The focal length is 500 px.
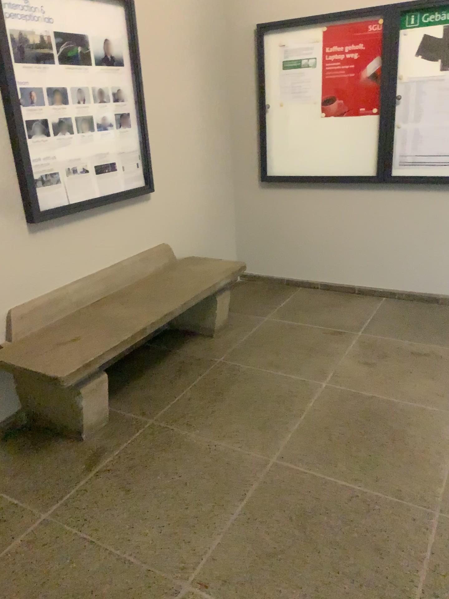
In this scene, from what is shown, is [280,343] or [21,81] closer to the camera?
[21,81]

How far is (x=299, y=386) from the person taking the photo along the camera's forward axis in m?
2.74

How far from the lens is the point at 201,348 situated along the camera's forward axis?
322cm

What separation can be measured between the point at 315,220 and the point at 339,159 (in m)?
0.50

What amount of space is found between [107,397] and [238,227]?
83.6 inches

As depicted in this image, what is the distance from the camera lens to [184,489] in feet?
6.76

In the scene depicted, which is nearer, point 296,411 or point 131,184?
point 296,411

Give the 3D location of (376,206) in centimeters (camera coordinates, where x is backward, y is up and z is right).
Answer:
(-366, 64, 113)

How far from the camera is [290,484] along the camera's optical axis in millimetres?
2037

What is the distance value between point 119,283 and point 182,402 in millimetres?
864

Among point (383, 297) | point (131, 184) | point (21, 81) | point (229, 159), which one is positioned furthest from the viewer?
point (229, 159)

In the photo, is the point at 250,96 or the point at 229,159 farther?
the point at 229,159

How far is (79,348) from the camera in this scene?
2.33 metres

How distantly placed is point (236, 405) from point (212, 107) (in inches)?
92.6

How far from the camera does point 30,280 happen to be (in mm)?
2553

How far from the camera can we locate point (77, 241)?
280 cm

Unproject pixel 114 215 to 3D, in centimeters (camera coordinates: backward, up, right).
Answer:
(-303, 47, -66)

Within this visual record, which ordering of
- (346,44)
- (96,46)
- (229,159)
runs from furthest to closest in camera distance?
(229,159), (346,44), (96,46)

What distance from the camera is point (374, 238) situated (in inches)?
148

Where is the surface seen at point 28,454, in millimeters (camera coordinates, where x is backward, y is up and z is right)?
(-2350, -763, -926)

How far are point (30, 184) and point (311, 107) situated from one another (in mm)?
2169

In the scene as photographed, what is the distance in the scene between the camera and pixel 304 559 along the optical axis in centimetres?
170

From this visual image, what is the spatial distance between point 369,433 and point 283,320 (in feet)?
4.42
